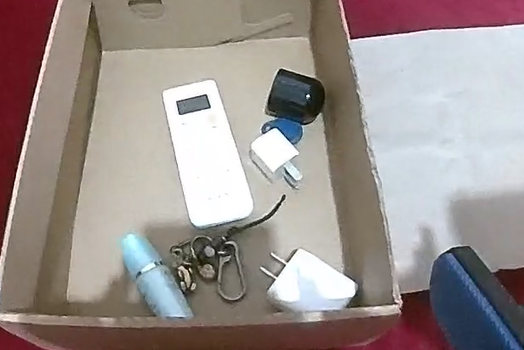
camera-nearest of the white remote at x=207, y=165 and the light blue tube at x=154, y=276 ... light blue tube
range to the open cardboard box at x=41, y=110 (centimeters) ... 34.0
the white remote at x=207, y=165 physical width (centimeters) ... 4.8
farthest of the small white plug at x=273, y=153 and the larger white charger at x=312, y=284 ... small white plug
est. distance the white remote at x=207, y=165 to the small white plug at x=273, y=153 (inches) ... 2.0
